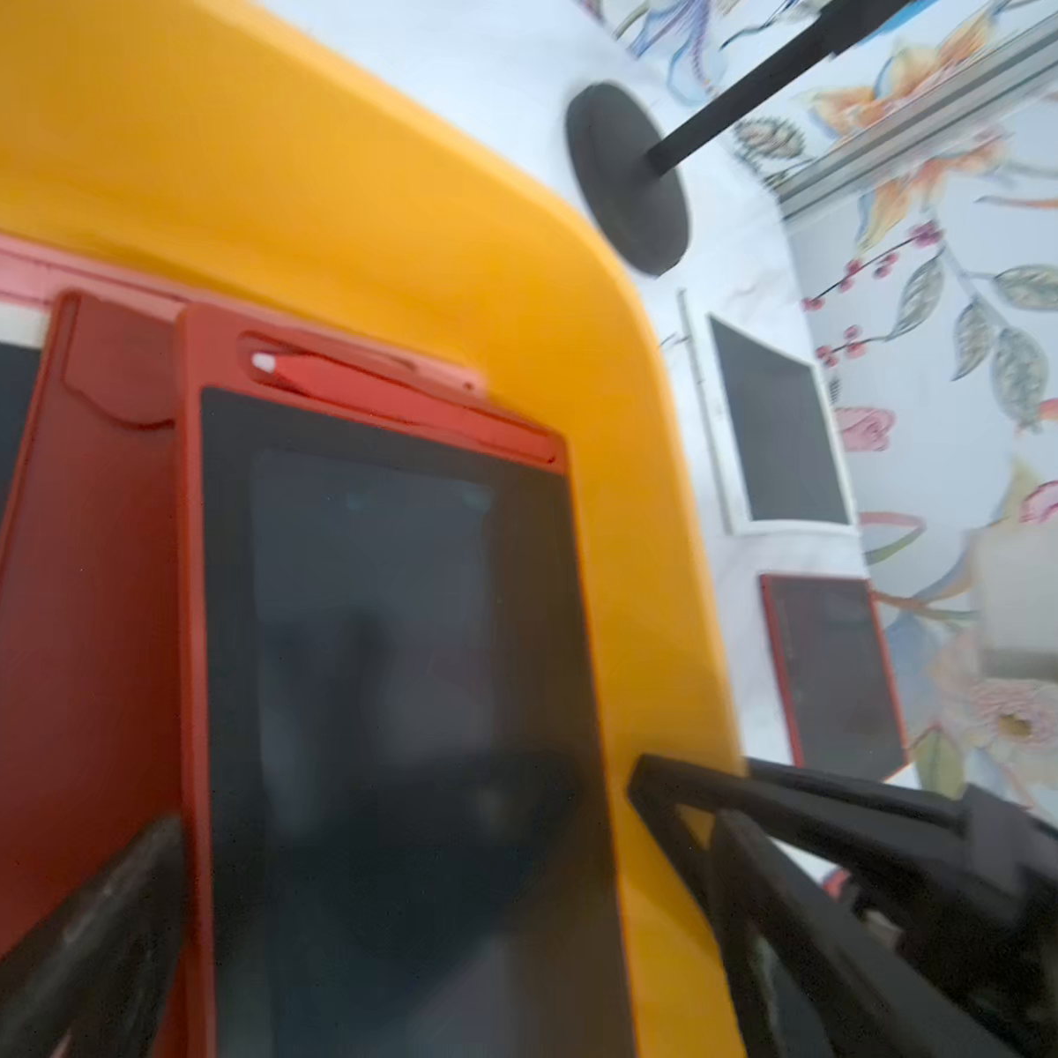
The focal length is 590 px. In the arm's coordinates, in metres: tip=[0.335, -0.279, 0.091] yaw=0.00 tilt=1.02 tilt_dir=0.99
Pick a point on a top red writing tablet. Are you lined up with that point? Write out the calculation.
Top red writing tablet: pixel (394, 640)
Going straight down, the gripper lands at: (340, 827)
Gap right in the image ≈ 0.013 m
Gap up in the image ≈ 0.036 m
Image right, in the arm's axes = (cos(yaw), sin(yaw)) = (cos(0.00), sin(0.00)) = (1.000, 0.000)
Image up, in the arm's axes = (-sin(yaw), cos(yaw)) = (0.000, 1.000)
Move = gap right · image right + gap up · image up = 0.013 · (1.000, 0.000) + 0.036 · (0.000, 1.000) = (0.013, 0.036) m
New position = tip + move = (0.335, -0.279) + (0.013, 0.036) = (0.348, -0.243) m
Length of the move = √(0.013² + 0.036²) = 0.038 m
Lined up (within 0.02 m)? 0.038 ≥ 0.02, so no
